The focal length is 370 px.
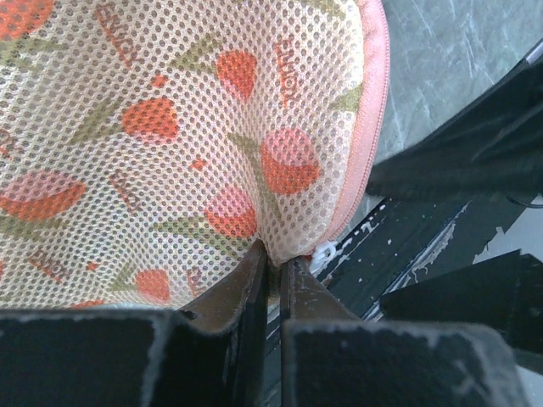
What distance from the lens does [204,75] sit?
145mm

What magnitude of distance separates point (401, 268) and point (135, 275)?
22.0 cm

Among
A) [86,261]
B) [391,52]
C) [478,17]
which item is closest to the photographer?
[86,261]

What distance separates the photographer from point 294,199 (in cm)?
12.2

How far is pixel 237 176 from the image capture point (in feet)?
0.501

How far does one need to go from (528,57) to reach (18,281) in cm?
45.6

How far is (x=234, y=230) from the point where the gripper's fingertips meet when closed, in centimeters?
2.2

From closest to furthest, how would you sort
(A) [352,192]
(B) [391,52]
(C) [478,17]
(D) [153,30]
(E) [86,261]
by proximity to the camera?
(A) [352,192]
(D) [153,30]
(E) [86,261]
(B) [391,52]
(C) [478,17]

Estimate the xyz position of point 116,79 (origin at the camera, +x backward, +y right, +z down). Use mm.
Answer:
(-143, -59, -47)

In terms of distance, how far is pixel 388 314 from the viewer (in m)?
0.153

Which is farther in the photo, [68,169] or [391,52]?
[391,52]

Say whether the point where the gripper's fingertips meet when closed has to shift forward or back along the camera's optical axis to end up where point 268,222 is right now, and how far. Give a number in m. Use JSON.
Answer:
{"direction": "back", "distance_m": 0.019}

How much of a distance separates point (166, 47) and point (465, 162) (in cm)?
11.8

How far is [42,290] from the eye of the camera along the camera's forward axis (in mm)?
156

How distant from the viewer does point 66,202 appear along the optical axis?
153mm

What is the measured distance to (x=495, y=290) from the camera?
143 mm

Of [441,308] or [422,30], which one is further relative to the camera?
[422,30]

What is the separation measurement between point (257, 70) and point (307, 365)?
0.121 meters

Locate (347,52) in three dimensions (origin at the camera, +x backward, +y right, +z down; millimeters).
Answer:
(-116, 24, -48)

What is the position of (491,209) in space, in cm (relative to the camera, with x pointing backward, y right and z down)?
(-34.1, 21.4, 0.5)

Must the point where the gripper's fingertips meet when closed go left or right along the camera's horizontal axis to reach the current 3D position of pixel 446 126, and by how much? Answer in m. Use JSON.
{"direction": "right", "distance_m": 0.065}

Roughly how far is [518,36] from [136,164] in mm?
393

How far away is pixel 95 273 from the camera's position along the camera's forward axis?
0.535 feet

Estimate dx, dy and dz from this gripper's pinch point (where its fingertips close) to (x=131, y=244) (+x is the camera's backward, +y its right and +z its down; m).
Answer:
(-0.015, -0.064, 0.000)

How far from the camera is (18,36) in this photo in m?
0.127

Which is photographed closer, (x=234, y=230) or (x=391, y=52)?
(x=234, y=230)

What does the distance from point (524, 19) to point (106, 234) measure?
0.429 m
